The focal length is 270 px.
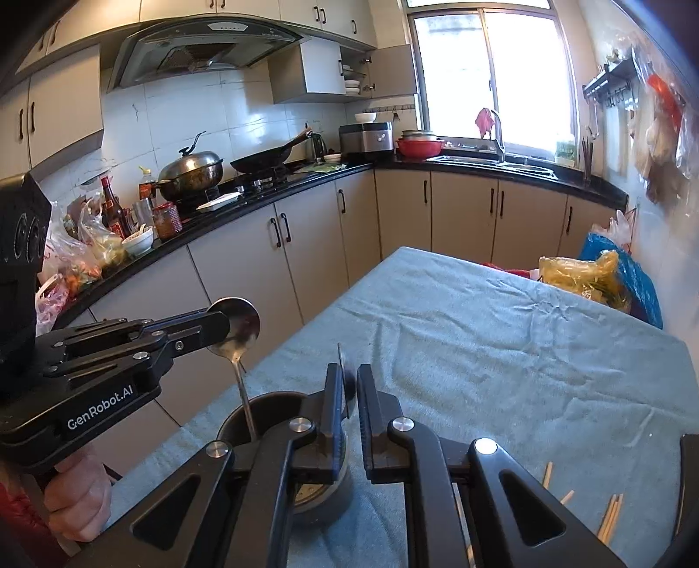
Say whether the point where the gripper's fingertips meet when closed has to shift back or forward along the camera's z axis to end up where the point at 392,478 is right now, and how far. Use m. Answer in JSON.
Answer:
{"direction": "back", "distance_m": 0.065}

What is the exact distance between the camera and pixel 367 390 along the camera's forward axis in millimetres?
98

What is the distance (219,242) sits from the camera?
84.7cm

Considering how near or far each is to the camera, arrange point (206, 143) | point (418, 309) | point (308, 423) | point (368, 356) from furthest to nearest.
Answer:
point (206, 143) > point (418, 309) > point (368, 356) > point (308, 423)

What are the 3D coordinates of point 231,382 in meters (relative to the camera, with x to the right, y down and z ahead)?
(-0.490, 0.350, 1.049)

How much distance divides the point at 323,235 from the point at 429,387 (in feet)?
3.629

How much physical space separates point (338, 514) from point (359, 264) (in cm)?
150.6

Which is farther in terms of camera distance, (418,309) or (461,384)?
(418,309)

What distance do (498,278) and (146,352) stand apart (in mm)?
486

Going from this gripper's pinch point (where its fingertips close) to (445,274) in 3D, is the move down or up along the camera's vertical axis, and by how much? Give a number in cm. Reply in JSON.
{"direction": "up", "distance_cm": 8.3}

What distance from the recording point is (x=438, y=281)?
42.9 centimetres

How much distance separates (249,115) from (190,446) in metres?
1.652

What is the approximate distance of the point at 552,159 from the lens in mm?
1176

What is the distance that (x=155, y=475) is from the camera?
188mm

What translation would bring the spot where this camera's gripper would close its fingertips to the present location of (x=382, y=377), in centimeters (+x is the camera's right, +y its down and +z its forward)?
(4.0, 4.9, 16.0)

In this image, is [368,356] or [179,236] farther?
[179,236]

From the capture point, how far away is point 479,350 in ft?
0.979

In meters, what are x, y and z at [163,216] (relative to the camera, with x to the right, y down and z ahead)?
(-0.560, -0.260, 0.662)

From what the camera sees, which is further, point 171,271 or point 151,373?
point 171,271

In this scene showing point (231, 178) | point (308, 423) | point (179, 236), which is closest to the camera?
point (308, 423)

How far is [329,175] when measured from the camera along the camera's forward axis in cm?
117.6

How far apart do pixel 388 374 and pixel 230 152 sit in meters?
1.481

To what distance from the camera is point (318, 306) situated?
1414 millimetres

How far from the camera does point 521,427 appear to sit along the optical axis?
8.06 inches

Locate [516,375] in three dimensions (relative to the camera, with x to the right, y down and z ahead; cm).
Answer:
(20.0, 8.7, 25.7)

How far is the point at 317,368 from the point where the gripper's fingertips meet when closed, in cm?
18.9

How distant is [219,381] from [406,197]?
1.344 m
